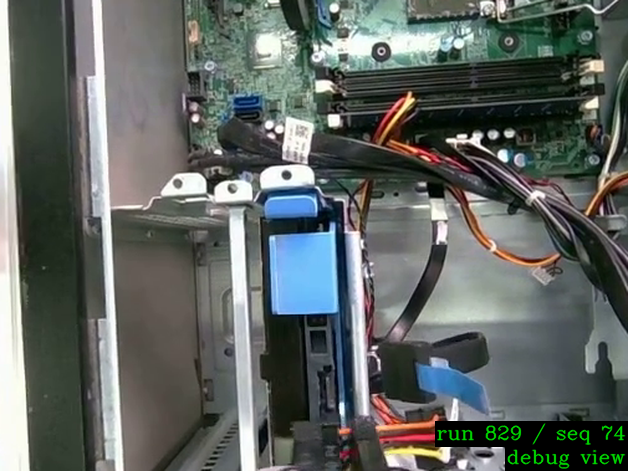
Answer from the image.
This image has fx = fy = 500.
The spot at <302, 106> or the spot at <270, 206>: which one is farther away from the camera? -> That's the spot at <302, 106>.
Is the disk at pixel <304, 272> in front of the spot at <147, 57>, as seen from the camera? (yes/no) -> yes
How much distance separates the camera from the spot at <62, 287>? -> Approximately 15 cm.
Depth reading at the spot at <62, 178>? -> Its depth is about 15 cm.
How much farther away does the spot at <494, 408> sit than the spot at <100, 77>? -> Depth difference is 15 cm.
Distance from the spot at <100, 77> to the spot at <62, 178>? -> Approximately 3 cm.
